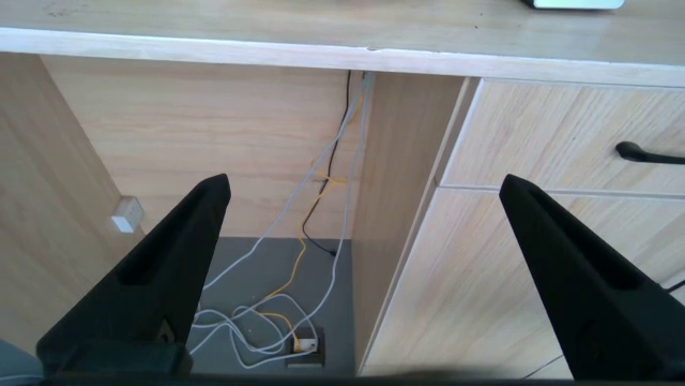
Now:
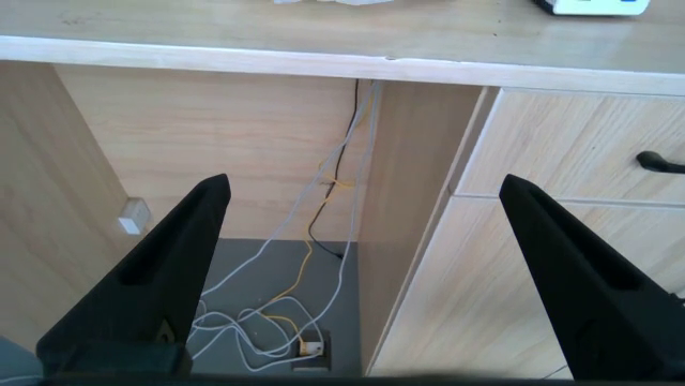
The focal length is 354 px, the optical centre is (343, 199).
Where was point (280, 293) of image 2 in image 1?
[274, 290]
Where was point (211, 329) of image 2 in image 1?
[205, 327]
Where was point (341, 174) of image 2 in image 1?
[334, 171]
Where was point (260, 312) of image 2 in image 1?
[254, 309]
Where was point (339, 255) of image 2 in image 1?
[333, 252]
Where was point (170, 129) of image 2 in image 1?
[163, 126]
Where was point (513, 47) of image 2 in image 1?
[493, 39]
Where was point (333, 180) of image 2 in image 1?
[326, 177]
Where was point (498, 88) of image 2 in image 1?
[479, 78]
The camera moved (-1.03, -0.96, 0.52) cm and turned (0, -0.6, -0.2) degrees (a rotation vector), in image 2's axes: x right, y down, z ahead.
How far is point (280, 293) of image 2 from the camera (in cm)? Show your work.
Same point in image 1: (274, 290)
Lens distortion: small
Without the rotation = (274, 290) rotated by (0, 0.6, 0.2) degrees = (278, 290)
Shift in y = 290 − 293 = -3 px, too small to triangulate
Estimated depth ≈ 121.9 cm
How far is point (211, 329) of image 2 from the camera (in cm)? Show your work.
Same point in image 1: (205, 327)
Lens distortion: small
Without the rotation = (205, 327) rotated by (0, 0.6, 0.2) degrees = (209, 326)
Shift in y = 326 − 329 = -3 px, too small to triangulate
Estimated depth ≈ 114.2 cm
